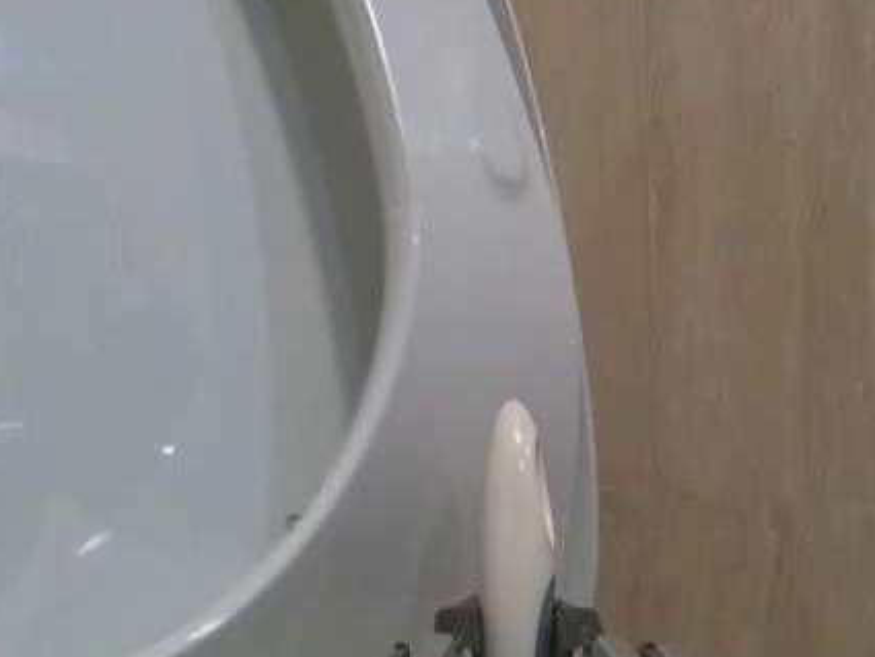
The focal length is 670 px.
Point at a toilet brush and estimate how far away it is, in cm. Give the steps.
Position in the image: (515, 532)
Edge pixels: (481, 552), (555, 554)
Size in pixels = sqrt((555 - 481)^2 + (554 - 552)^2) = 74 px
Physical size ≈ 2.0 cm
Distance = focal length * physical size / size in pixels = 670 * 2.0 / 74 = 18.1 cm
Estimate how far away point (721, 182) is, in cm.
50.9
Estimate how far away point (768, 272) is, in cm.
48.2
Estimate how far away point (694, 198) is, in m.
0.525
